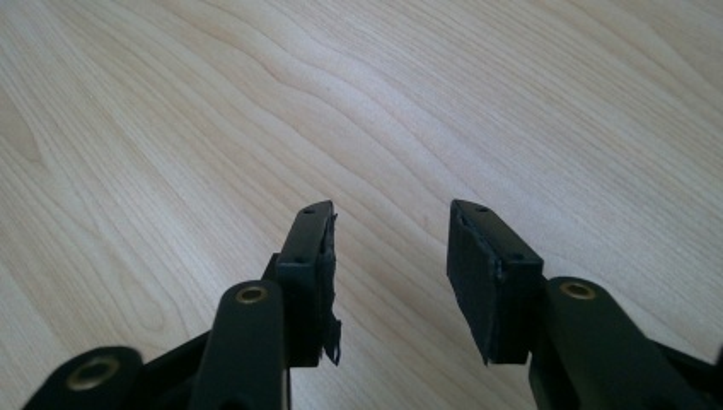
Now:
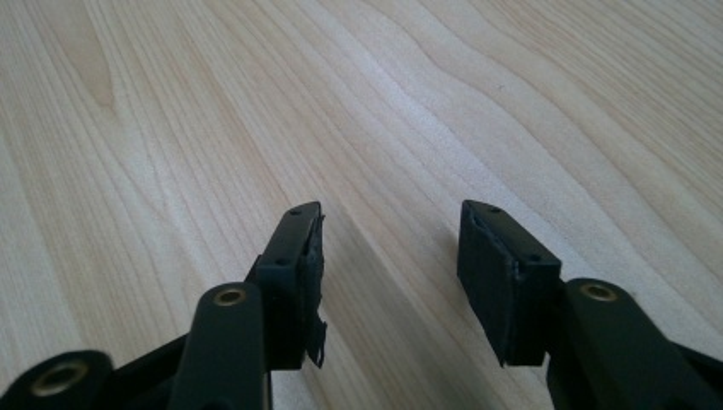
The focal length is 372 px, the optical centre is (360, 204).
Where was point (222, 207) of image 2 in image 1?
[139, 219]
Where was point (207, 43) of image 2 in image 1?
[105, 96]
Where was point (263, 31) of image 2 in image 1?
[147, 79]
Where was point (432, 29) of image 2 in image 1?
[274, 53]
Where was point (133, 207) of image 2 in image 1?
[73, 233]
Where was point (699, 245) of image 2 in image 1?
[469, 176]
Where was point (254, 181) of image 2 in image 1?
[159, 196]
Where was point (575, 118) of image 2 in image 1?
[382, 103]
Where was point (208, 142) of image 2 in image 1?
[120, 174]
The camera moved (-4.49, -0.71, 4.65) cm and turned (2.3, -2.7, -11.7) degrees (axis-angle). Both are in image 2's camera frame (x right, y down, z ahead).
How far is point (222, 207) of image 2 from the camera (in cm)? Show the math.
Match in image 1: (139, 219)
Lens distortion: small
Without the rotation = (139, 219) rotated by (-2.3, 2.7, 11.7) degrees = (162, 191)
Shift in x = 162 - 222 = -60 px
Pixels from centre = 162 - 360 = -198 px
Depth = (focal length * move right - pixels from centre * move ahead) / shift = (372 * (-4.49) - (-198) * 4.65) / (-60) = (-1670.28 - (-920.7)) / (-60) = -749.58 / (-60) = 12.5 cm
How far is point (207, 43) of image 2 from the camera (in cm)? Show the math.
Match in image 1: (105, 96)
Lens distortion: small
Without the rotation = (105, 96) rotated by (-2.3, 2.7, 11.7) degrees = (157, 69)
Shift in x = 157 - 207 = -50 px
Pixels from centre = 157 - 360 = -203 px
Depth = (focal length * move right - pixels from centre * move ahead) / shift = (372 * (-4.49) - (-203) * 4.65) / (-50) = (-1670.28 - (-943.95)) / (-50) = -726.33 / (-50) = 14.5 cm
